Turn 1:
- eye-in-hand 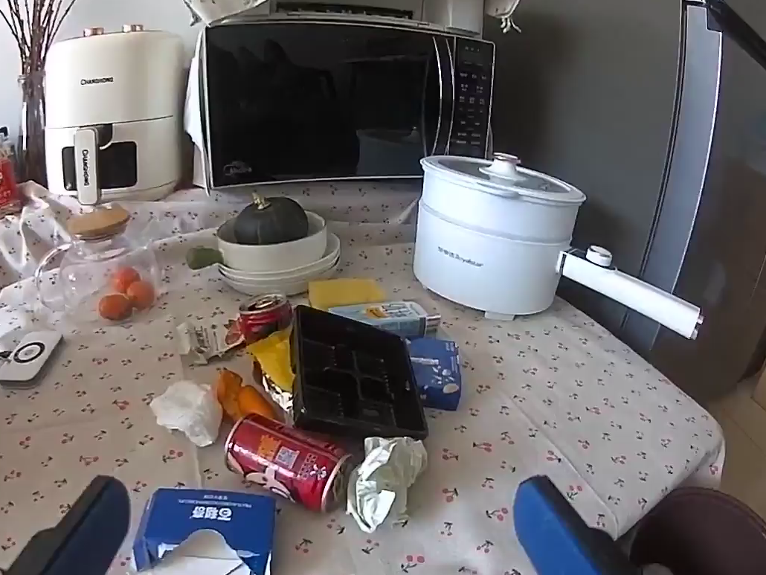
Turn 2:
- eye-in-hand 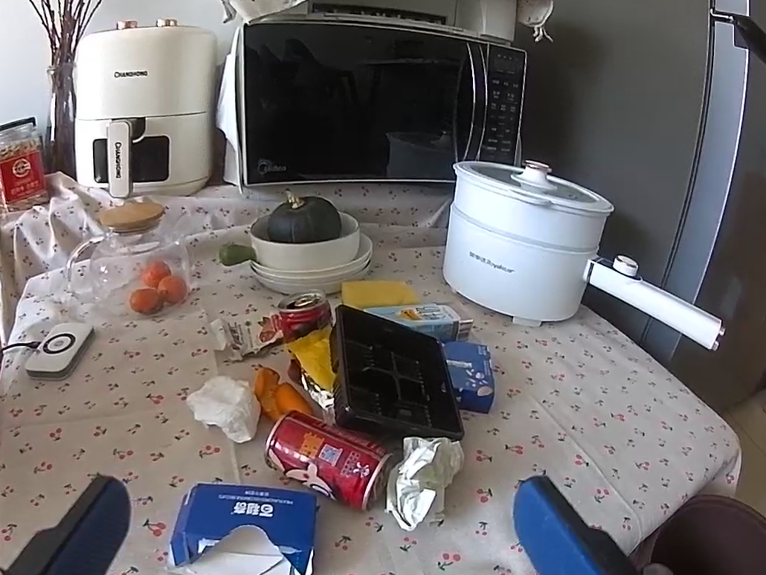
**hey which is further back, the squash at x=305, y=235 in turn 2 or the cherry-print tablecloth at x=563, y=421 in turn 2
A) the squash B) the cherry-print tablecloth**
A

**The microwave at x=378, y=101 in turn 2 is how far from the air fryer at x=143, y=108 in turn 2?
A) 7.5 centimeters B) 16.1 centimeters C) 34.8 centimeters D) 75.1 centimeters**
C

